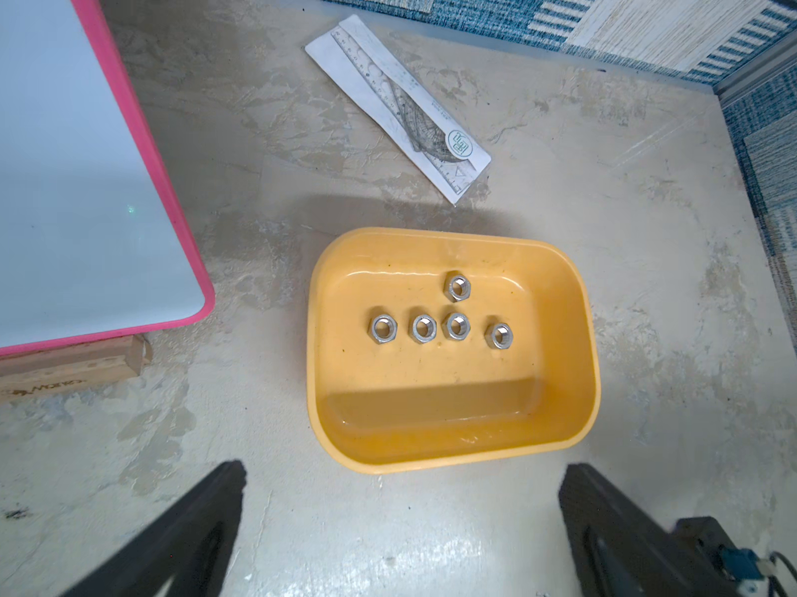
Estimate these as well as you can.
* **the shallow yellow-orange plastic storage box seen at (438,408) separation from fingertips (millimeters):** 213
